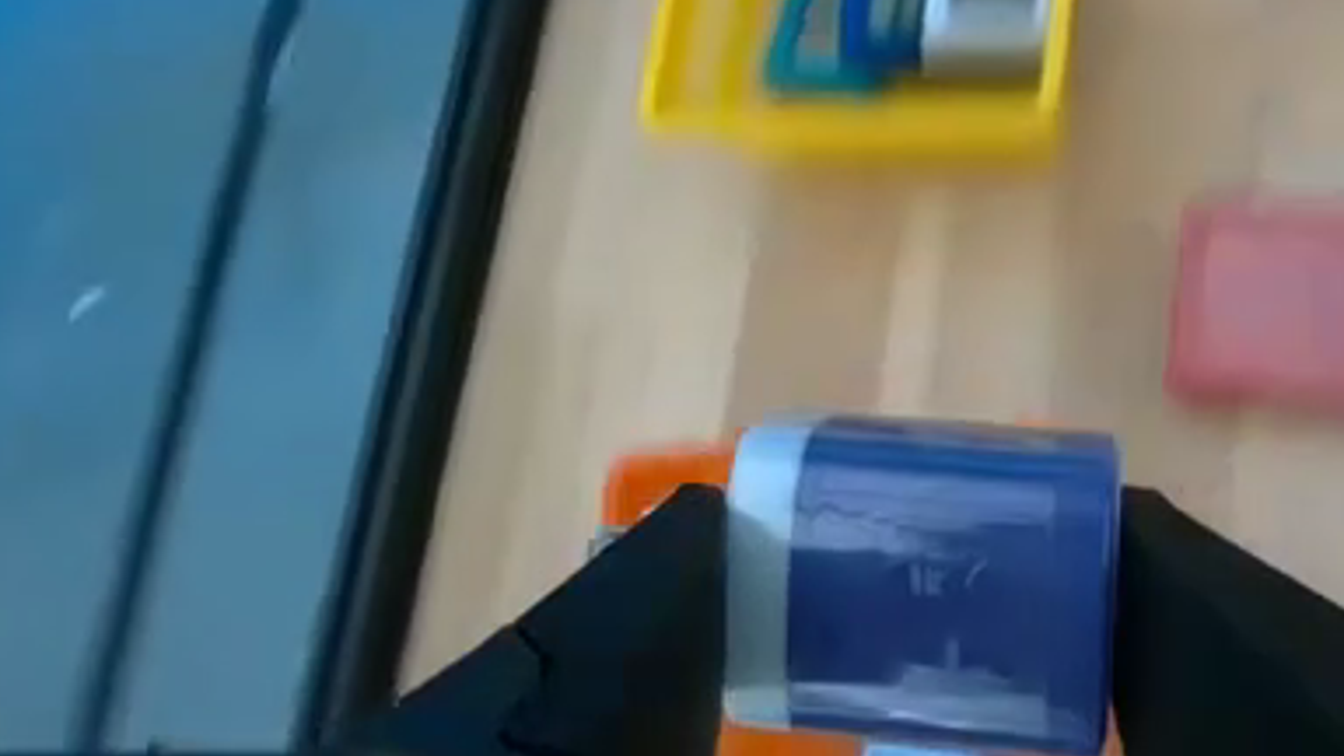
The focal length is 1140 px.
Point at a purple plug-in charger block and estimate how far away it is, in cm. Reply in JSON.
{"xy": [918, 526], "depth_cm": 9.9}
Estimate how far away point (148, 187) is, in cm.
184.8
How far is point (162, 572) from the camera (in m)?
1.606
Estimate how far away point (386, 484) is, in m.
0.357
